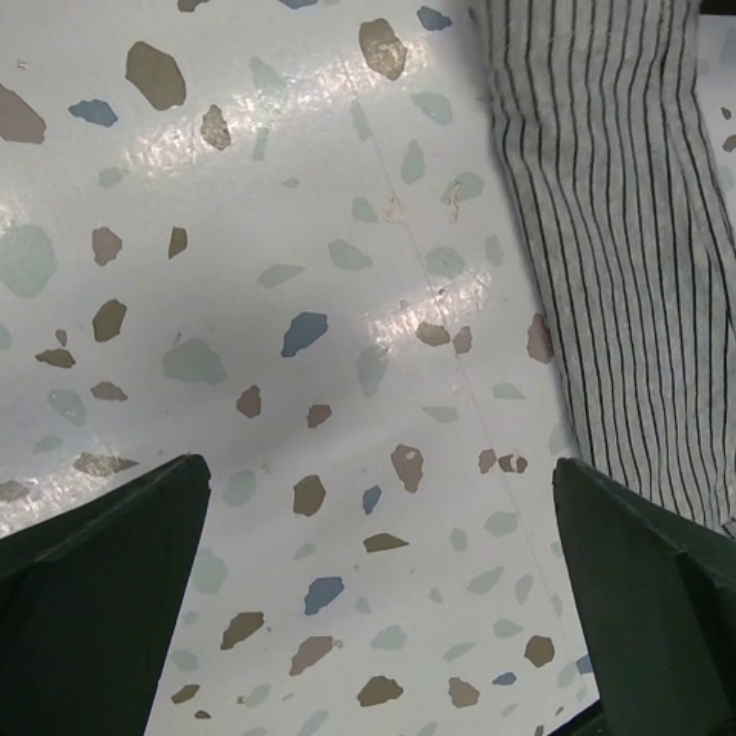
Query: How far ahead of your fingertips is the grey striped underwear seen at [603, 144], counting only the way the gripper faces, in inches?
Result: The grey striped underwear seen at [603, 144] lies ahead of the gripper tips, along the gripper axis, by 5.4 inches.
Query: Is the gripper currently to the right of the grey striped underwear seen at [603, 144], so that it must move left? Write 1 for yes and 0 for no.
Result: 0
